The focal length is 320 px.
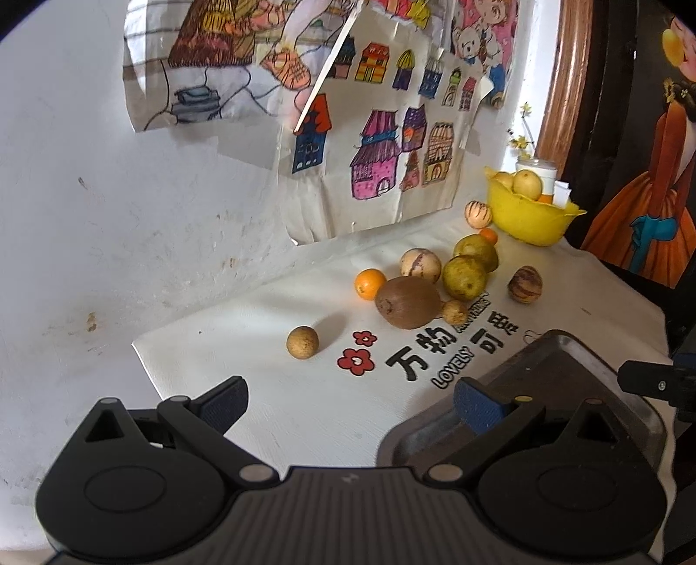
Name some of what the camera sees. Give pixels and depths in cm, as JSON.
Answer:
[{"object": "small round tan longan-like fruit", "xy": [302, 342], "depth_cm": 25.8}, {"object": "brown oval kiwi", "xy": [408, 302], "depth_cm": 29.2}]

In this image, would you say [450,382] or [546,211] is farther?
[546,211]

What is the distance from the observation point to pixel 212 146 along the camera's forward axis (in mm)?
225

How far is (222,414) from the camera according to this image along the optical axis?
0.10 metres

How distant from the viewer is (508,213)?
520 millimetres

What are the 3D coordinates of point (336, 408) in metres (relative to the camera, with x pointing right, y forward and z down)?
(-0.010, 0.234, 0.081)

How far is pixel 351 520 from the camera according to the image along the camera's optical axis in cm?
4.6

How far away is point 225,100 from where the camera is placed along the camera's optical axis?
208 mm

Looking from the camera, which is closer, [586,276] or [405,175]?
[405,175]

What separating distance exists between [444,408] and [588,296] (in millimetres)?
399

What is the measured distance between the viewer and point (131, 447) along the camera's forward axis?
5.8 cm

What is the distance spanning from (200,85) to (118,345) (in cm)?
23.7

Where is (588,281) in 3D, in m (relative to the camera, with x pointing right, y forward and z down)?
(0.434, 0.471, -0.036)

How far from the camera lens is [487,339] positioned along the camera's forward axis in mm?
322

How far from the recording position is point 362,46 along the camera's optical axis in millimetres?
244

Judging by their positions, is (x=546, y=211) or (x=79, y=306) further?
(x=546, y=211)

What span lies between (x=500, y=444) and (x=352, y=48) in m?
0.33

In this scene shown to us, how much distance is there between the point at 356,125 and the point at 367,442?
0.30 m
